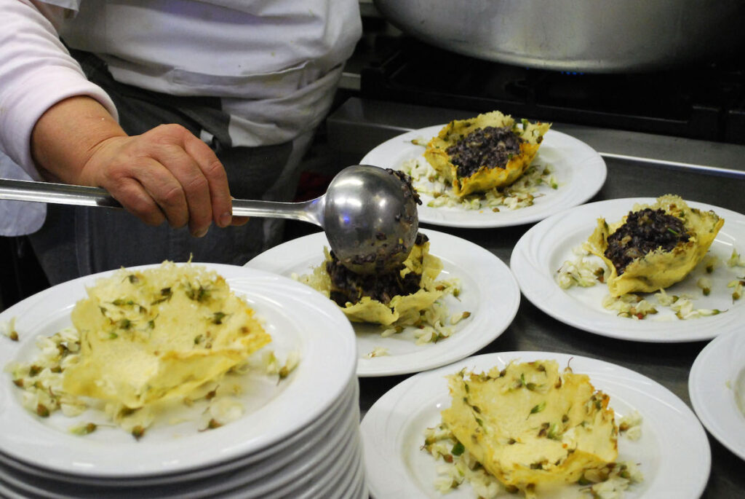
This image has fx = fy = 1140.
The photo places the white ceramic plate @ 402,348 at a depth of 43.6 inches.
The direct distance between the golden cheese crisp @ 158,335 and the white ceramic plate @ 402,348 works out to 12.0 inches.
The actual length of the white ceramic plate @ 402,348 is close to 10.7 inches.
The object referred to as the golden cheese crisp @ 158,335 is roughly 5.8 inches long.
